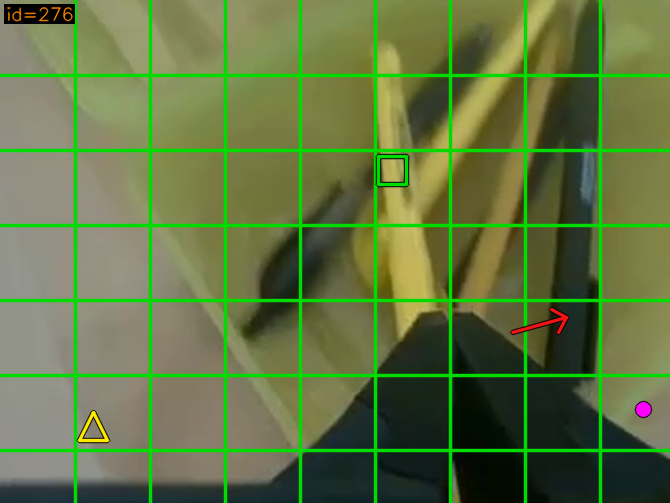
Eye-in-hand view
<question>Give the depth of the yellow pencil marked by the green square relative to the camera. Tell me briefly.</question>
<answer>Somewhere near 19 centimetres.</answer>
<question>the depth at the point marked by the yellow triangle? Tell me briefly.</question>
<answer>Close to 19 centimetres.</answer>
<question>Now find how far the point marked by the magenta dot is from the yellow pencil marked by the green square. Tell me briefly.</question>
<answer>9 centimetres or so.</answer>
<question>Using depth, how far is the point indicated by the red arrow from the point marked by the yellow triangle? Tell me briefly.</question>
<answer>About 13 centimetres.</answer>
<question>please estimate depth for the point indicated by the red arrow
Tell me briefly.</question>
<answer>The camera is 18 centimetres from the point indicated by the red arrow.</answer>
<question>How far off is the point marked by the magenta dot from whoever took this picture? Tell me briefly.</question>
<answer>17 centimetres from the camera.</answer>
